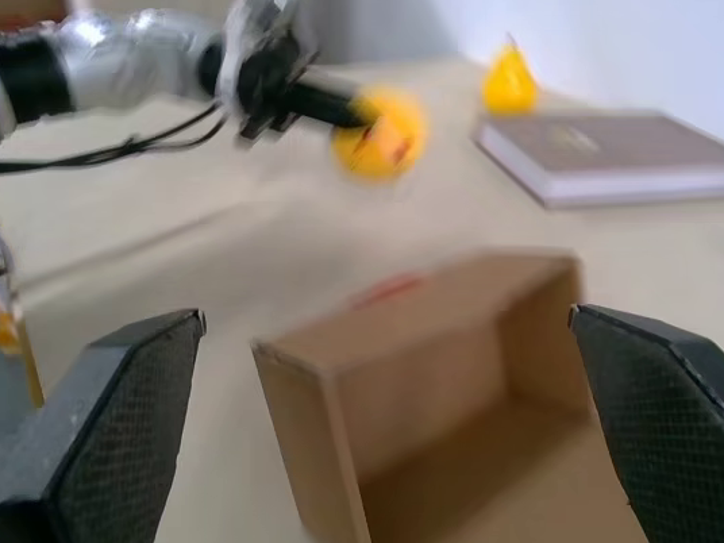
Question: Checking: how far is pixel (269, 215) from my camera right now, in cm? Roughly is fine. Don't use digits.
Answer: forty-nine centimetres

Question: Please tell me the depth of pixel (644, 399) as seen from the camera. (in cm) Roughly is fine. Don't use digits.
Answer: eight centimetres

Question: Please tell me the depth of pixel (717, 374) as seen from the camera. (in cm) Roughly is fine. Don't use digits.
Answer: seven centimetres

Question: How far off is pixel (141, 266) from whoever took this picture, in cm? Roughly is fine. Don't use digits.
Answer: forty-one centimetres

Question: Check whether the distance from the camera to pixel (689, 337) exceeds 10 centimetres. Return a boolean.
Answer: false

